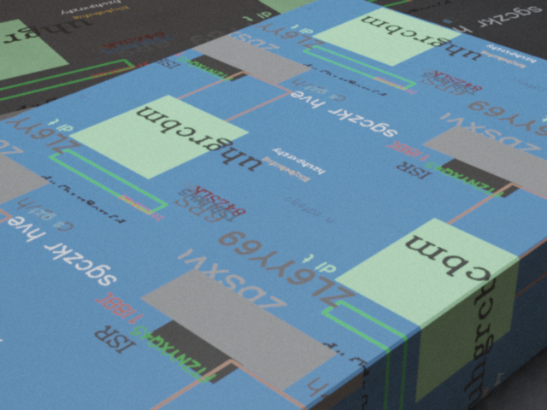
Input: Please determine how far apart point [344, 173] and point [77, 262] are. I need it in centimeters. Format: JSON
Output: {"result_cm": 10.2}
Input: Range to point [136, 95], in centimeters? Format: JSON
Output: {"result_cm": 44.4}
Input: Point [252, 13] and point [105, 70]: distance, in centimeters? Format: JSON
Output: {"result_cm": 11.3}
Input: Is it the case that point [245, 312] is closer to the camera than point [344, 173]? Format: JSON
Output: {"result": true}
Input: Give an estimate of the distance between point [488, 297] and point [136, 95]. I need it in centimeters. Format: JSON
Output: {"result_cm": 17.7}
